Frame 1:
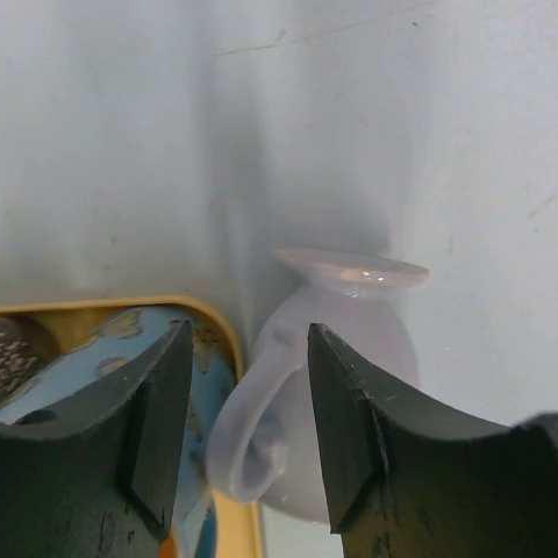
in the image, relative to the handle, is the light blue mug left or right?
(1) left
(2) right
(1) left
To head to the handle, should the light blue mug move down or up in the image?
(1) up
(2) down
(2) down
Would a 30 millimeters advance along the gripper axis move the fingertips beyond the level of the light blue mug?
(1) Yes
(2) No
(1) Yes
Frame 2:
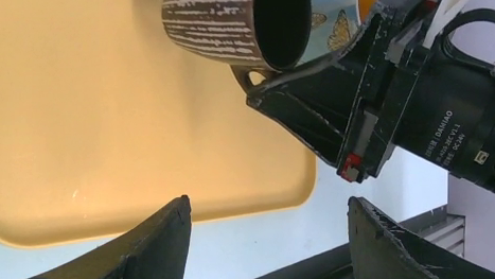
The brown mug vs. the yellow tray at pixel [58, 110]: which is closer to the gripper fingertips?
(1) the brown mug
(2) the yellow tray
(1) the brown mug
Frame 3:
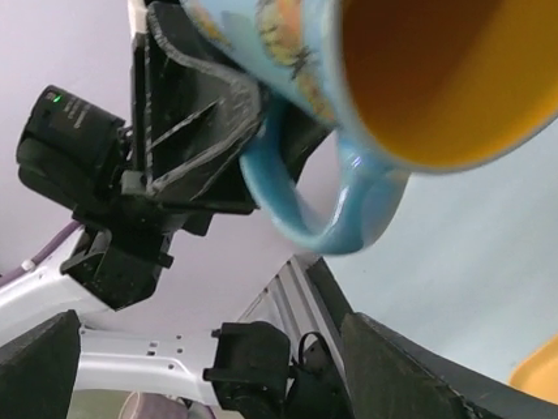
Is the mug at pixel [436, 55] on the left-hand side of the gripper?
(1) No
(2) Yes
(1) No
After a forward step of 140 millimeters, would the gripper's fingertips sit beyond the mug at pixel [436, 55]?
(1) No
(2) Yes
(2) Yes
